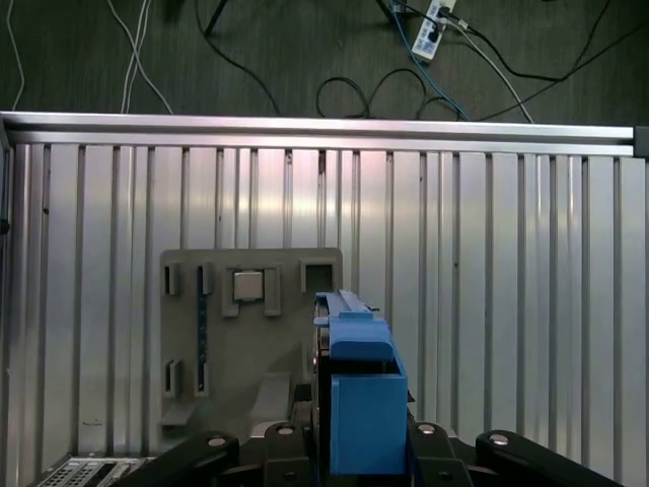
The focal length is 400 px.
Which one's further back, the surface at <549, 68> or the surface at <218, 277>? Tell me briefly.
The farther one is the surface at <549, 68>.
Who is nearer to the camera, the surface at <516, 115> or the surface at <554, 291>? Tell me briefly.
That would be the surface at <554, 291>.
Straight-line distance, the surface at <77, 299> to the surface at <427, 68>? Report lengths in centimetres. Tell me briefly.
It's about 127 cm.
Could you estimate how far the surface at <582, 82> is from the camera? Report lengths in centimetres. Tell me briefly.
Somewhere near 137 cm.
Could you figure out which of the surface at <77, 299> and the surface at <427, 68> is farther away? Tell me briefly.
That would be the surface at <427, 68>.
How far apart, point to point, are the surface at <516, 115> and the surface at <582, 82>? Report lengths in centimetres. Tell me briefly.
The distance is about 26 cm.
